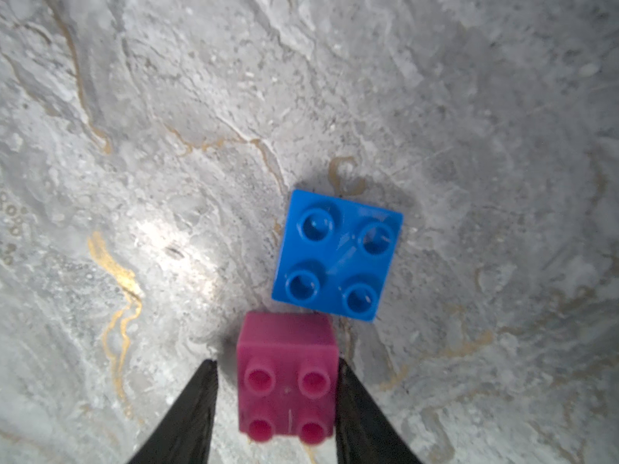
Work out how far pixel (x=219, y=175) is from the blue brick at (x=337, y=255). [metres] A rough figure will do. 0.05 meters
In the actual world, the pink brick at (x=286, y=385) is how far from pixel (x=255, y=379)? [metres] A rough figure will do. 0.01 meters
Give the 3D distance separating pixel (x=231, y=55) and pixel (x=446, y=56). [metres] A rough figure will do. 0.07 meters
